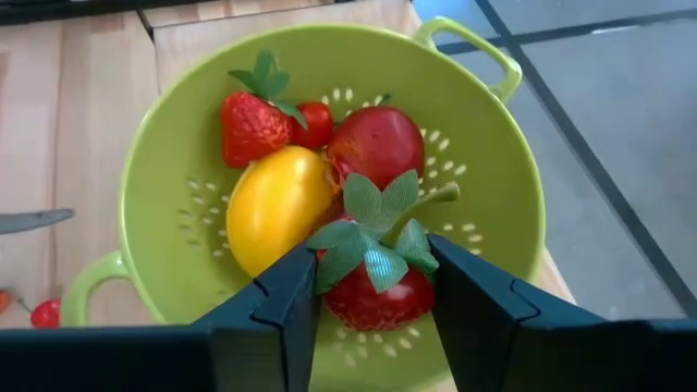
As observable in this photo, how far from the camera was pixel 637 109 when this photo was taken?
1612mm

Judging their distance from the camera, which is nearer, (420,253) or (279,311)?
(279,311)

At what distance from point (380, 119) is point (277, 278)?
9.7 cm

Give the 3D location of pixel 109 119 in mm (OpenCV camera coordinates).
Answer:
(-258, -83, 383)

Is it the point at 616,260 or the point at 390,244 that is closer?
the point at 390,244

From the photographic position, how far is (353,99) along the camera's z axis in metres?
0.179

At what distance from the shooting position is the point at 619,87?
5.469 feet

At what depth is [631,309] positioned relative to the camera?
3.947ft

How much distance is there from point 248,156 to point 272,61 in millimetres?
44

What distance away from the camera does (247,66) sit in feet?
0.508

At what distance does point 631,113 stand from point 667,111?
0.601 ft

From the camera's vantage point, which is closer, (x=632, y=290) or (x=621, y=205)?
(x=632, y=290)

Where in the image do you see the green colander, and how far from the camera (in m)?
(173,142), 0.139 m

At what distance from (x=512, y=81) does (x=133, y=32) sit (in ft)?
1.548

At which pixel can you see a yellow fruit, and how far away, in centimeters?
(271, 207), 14.7 centimeters

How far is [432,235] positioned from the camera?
109 mm

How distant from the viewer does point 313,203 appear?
0.156 metres

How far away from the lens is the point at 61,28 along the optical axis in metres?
0.434

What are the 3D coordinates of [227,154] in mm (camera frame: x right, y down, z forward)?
(-52, -18, 153)

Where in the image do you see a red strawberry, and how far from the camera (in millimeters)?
(376, 299), 91 millimeters

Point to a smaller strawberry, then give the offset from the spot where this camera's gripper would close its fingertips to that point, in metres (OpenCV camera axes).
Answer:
[249, 125], offset (-0.051, -0.048, 0.039)
